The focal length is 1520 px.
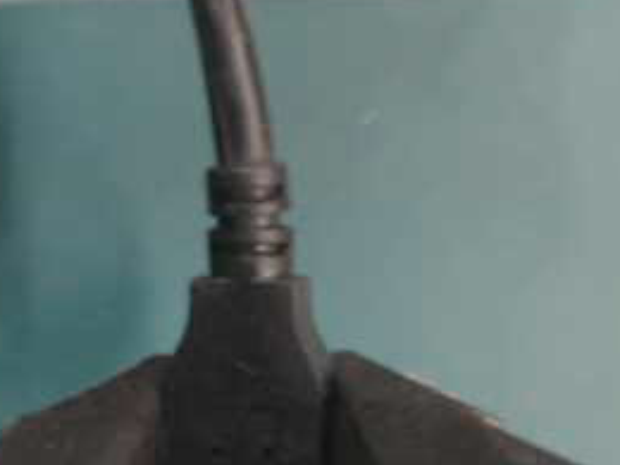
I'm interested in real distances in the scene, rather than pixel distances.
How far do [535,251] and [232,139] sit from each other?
0.073m

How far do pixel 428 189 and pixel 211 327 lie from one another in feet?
0.224

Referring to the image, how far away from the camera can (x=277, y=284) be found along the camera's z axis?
0.135m

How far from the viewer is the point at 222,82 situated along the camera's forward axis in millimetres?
140

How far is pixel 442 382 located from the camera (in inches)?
7.94

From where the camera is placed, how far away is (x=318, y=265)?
0.196 m

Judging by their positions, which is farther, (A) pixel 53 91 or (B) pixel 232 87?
(A) pixel 53 91

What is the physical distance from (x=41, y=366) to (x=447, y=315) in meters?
0.053

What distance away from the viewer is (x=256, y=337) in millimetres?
134

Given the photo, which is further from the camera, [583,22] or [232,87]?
[583,22]

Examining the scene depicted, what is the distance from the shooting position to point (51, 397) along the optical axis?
0.626ft

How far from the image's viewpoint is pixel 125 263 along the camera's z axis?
0.624 ft

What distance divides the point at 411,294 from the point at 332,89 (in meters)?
0.029

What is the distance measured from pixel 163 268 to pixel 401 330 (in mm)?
33

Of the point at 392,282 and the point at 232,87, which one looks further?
the point at 392,282

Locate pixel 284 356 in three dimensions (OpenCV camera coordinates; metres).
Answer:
(-0.002, 0.011, 0.134)

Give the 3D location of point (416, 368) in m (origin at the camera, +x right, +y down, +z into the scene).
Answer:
(0.014, 0.018, 0.200)

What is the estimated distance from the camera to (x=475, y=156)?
0.650 ft

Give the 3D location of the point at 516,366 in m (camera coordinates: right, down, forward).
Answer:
(0.027, 0.018, 0.203)

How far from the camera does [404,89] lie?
195 mm
